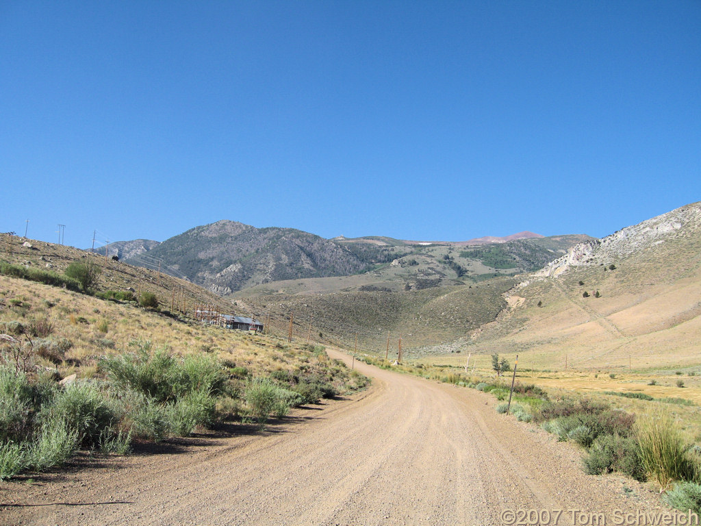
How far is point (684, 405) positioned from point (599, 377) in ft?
69.2

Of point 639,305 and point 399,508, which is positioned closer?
point 399,508

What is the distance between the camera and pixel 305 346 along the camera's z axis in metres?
51.1

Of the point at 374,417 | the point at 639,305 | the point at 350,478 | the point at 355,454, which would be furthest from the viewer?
the point at 639,305

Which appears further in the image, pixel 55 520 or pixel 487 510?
pixel 487 510

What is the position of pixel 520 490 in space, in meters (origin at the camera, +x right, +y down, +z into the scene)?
(2.75, 3.68, 6.77)

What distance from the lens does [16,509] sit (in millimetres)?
4598

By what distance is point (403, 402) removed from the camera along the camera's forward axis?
18156 millimetres

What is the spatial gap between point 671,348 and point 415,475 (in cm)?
6023

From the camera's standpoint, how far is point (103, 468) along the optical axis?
6.29m

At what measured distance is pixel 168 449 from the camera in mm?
7703

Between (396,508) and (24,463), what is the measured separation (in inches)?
198

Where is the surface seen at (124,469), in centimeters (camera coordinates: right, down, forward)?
(-342, 313, 636)

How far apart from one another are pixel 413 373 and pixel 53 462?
1475 inches

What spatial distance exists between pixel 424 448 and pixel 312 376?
1265 cm

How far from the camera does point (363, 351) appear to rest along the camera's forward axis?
78938 millimetres

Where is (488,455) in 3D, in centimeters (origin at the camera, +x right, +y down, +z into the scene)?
(299, 418, 909)

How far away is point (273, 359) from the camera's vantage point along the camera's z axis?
86.2ft

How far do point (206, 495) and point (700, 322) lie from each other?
70327 millimetres

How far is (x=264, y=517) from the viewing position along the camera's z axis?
499cm

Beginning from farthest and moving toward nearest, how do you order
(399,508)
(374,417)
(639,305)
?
(639,305) → (374,417) → (399,508)

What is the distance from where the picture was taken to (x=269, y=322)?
78.4 metres

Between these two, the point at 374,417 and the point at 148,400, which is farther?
the point at 374,417
